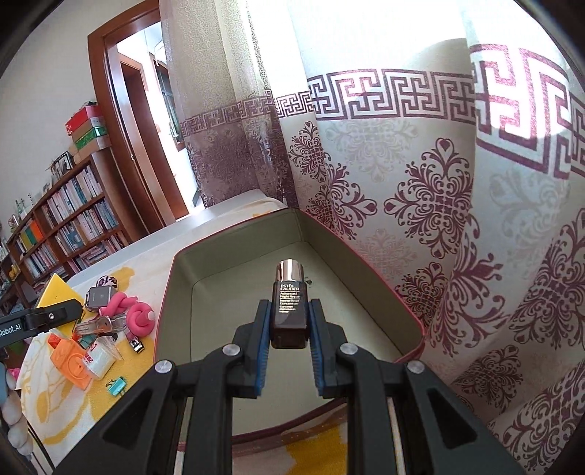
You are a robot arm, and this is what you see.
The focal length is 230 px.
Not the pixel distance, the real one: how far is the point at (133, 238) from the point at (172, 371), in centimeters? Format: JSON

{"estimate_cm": 150.3}

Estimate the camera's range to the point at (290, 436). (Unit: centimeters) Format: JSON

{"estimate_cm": 9.5}

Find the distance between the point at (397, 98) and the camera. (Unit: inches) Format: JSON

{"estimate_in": 5.9}

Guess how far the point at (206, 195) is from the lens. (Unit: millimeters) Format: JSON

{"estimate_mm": 616}

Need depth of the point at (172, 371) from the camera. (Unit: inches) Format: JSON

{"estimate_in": 2.4}

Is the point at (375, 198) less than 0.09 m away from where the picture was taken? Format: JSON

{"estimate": false}

